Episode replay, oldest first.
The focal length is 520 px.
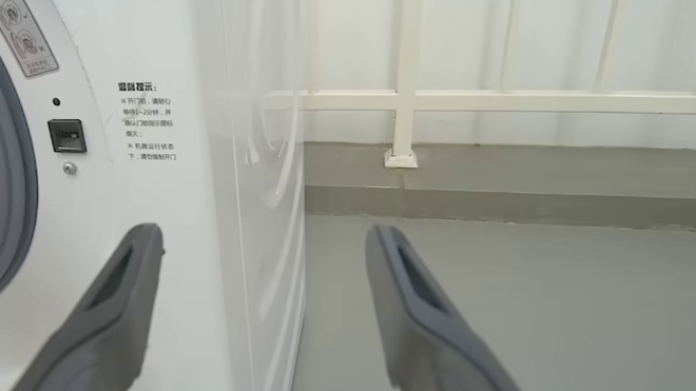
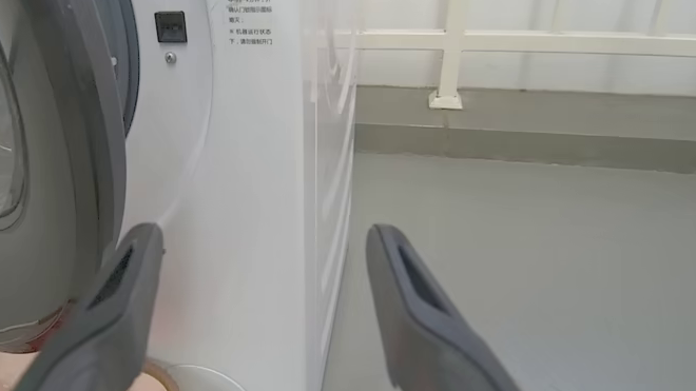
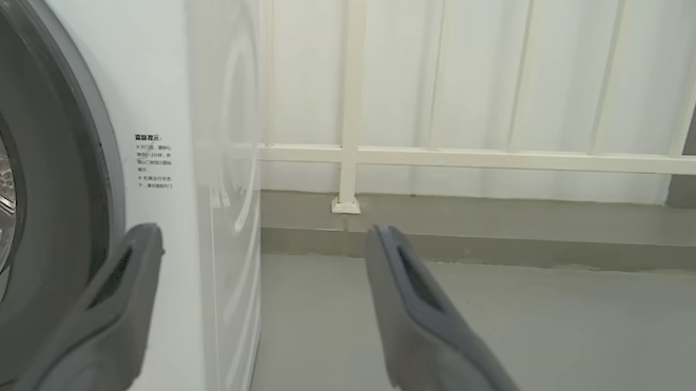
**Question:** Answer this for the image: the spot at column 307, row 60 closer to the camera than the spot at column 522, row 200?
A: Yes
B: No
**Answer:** A

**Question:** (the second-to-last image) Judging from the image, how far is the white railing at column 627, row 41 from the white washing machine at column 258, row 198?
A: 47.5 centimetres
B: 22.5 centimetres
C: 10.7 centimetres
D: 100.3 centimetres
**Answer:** D

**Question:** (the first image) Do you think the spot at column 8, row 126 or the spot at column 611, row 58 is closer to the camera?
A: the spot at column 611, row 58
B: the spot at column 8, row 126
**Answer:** B

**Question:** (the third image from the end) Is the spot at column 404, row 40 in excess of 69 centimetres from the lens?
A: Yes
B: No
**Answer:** A

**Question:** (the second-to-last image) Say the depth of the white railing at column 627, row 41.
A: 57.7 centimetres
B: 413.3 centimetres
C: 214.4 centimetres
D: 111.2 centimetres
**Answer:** D

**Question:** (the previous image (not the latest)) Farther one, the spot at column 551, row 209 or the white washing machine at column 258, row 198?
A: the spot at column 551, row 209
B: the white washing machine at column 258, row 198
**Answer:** A

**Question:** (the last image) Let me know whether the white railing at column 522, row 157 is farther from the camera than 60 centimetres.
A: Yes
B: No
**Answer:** A

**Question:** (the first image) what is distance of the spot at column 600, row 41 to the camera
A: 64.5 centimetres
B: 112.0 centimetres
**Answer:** B

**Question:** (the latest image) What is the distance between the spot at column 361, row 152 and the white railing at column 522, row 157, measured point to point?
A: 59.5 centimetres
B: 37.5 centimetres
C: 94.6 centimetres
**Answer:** B

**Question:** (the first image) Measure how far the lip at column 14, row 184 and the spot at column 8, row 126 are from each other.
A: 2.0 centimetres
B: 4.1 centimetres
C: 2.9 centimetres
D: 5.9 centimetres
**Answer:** B

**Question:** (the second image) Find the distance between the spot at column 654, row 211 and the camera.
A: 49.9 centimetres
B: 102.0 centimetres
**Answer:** B

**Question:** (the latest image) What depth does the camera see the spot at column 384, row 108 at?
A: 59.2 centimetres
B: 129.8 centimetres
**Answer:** B

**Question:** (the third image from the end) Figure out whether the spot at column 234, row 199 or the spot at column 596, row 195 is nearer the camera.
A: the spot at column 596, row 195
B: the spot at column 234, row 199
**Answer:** B

